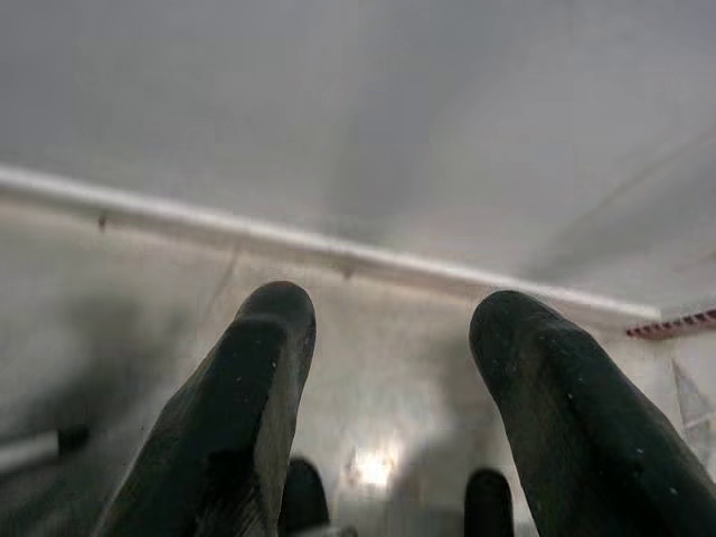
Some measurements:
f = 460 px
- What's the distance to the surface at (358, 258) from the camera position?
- 0.651 metres, roughly.
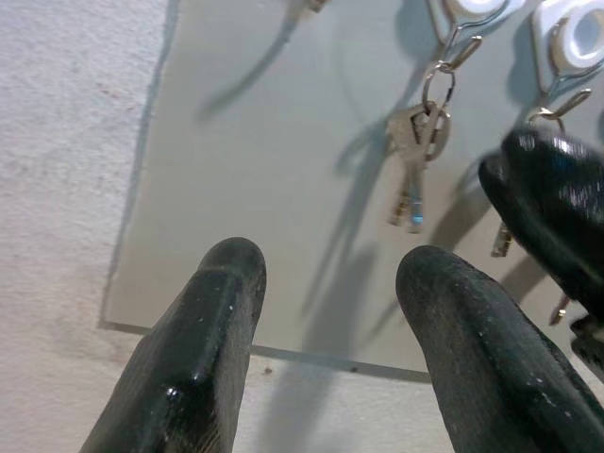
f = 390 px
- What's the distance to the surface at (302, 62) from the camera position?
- 0.158 metres, roughly.
